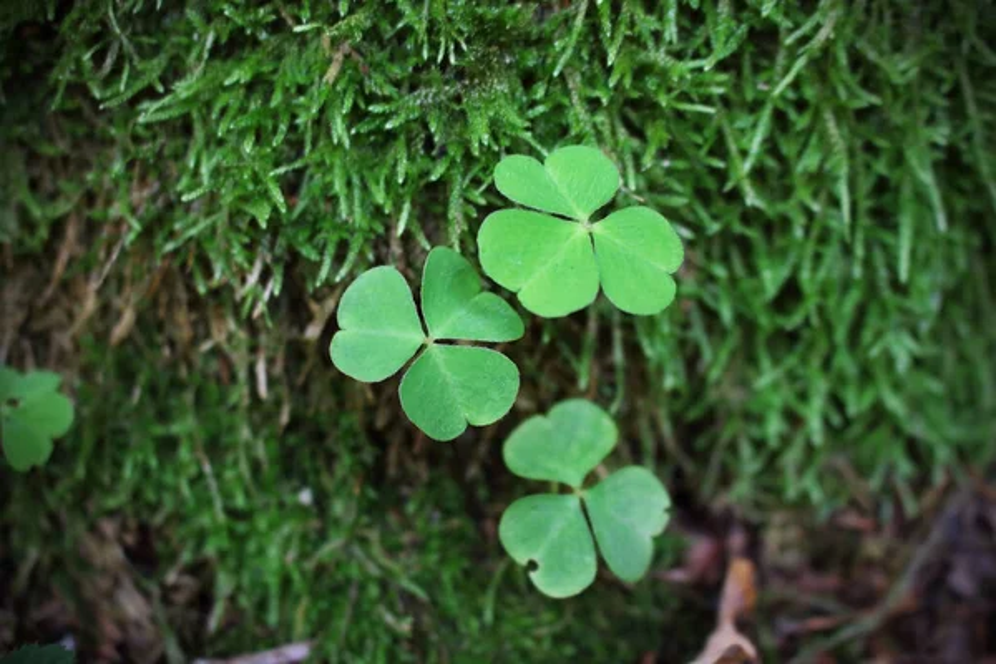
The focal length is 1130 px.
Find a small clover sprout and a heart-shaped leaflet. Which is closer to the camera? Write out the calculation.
Small clover sprout: at (576, 241), depth ≈ 18.1 cm
Heart-shaped leaflet: at (561, 444), depth ≈ 20.2 cm
Compare the depths: 18.1 < 20.2
Closer to the camera: small clover sprout
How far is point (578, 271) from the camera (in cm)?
17.8
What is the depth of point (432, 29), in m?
0.183
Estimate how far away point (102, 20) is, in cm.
19.3
